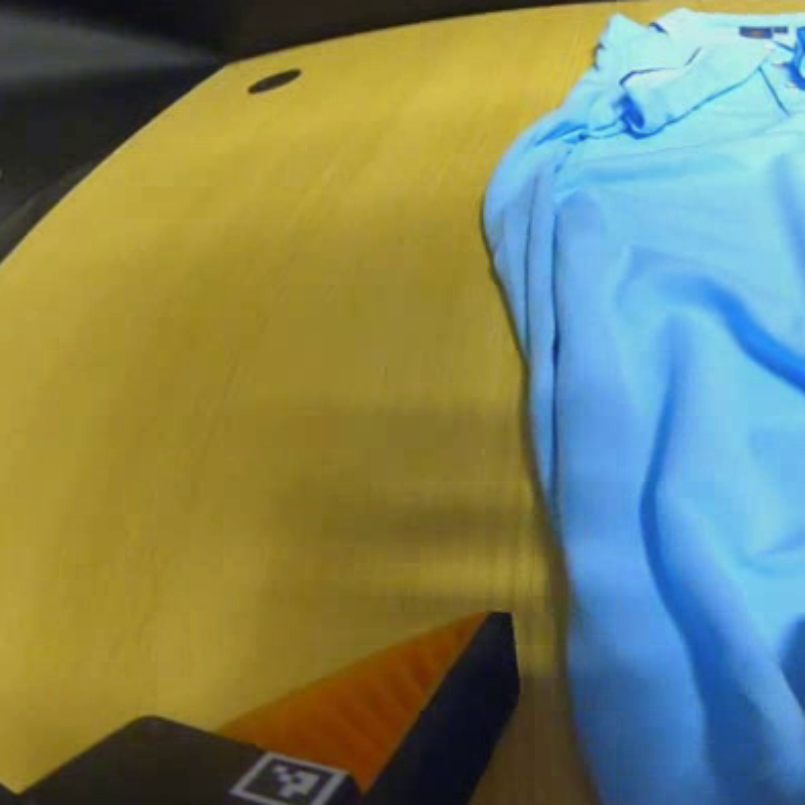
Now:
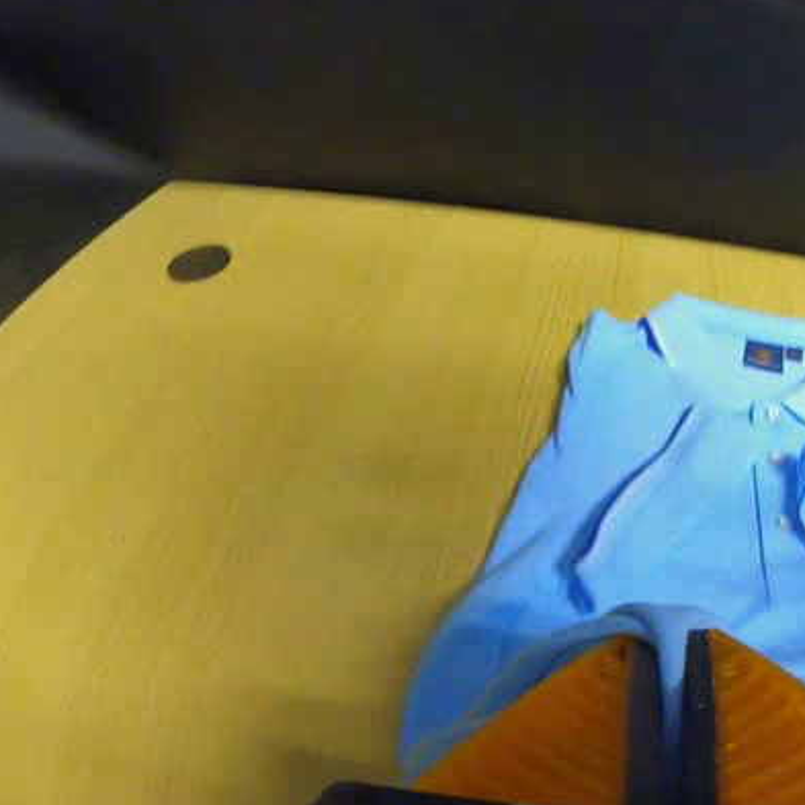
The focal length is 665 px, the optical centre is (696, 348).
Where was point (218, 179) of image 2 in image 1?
[269, 48]
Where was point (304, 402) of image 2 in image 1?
[394, 106]
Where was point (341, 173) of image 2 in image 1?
[386, 7]
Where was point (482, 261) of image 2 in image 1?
[518, 30]
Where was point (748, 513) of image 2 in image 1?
[766, 93]
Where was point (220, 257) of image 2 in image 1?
[296, 77]
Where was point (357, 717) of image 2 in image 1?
[456, 225]
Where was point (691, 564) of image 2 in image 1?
[726, 113]
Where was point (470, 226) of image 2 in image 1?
[502, 20]
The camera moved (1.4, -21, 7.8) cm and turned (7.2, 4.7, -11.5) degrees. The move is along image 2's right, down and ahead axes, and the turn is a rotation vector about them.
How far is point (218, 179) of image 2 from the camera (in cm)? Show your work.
Same point in image 1: (269, 48)
Lens distortion: too large to triangulate
Estimated depth ≈ 45.8 cm
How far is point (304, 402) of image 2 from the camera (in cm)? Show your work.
Same point in image 1: (394, 106)
Lens distortion: too large to triangulate
Estimated depth ≈ 31.7 cm
